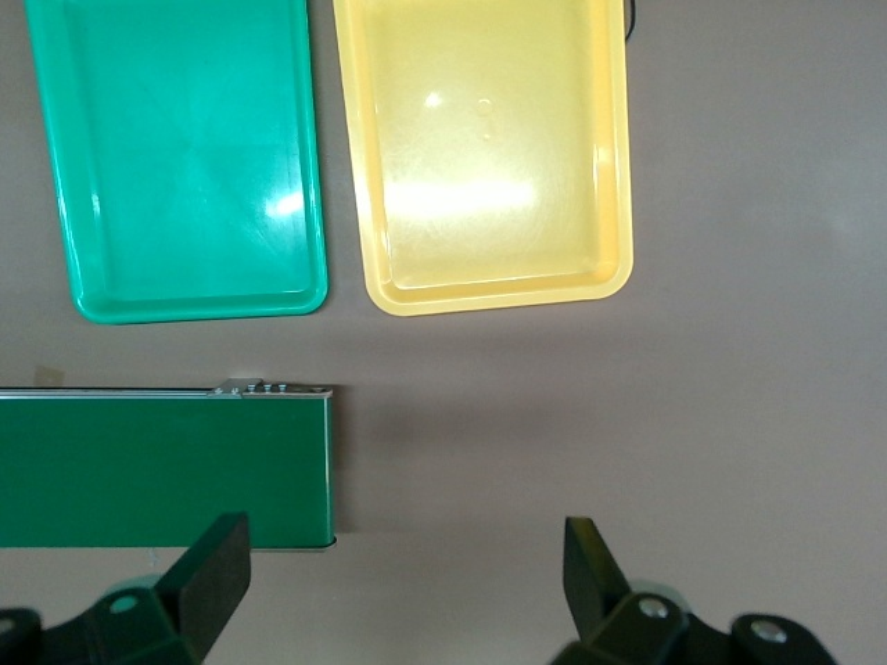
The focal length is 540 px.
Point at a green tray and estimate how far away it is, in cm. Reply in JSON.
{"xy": [180, 154], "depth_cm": 52.9}
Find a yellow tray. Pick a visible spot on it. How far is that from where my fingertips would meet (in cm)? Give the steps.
Where the fingertips would meet: pixel (411, 529), depth ≈ 16.4 cm
Yellow tray: pixel (487, 154), depth ≈ 53.4 cm
Ahead = object depth - fingertip depth = 53.4 - 16.4 = 37.0 cm
Right of the fingertips ≈ 5.1 cm
Down from the fingertips ≈ -24.0 cm
Total distance = sqrt(ahead^2 + right^2 + down^2) = sqrt(37.0^2 + 5.1^2 + (-24.0)^2) = 44.4 cm
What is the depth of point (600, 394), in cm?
57.4
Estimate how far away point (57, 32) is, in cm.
50.5
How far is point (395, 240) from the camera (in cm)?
54.5
